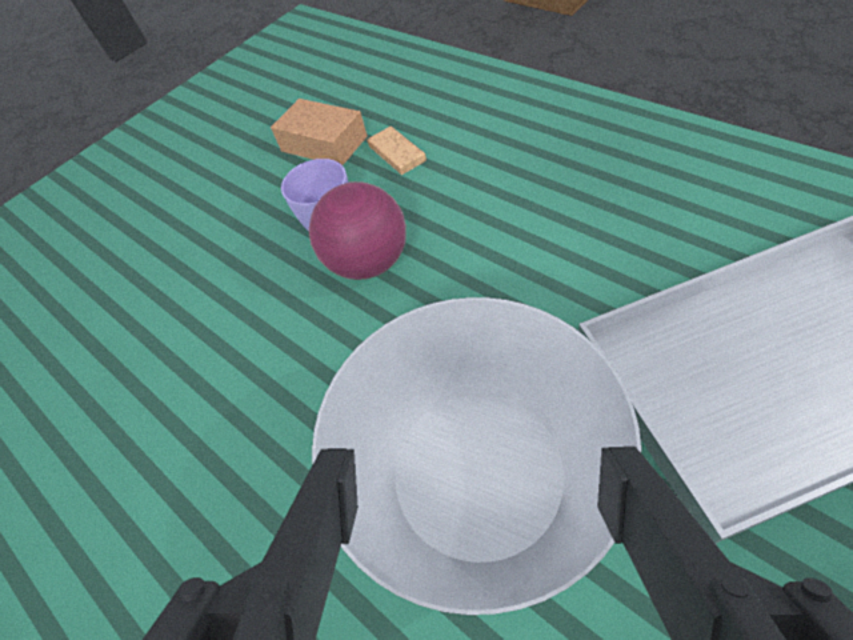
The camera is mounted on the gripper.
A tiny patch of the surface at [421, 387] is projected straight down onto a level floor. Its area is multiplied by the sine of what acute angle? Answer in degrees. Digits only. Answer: 28
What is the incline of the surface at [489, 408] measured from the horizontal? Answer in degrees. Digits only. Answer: 0
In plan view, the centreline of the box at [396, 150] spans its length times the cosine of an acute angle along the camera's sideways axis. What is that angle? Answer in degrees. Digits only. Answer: 55
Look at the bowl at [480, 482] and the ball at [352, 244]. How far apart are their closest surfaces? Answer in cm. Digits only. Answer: 8
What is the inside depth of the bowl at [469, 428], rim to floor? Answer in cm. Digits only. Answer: 6
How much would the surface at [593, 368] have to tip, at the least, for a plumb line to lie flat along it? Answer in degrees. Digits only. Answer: 15
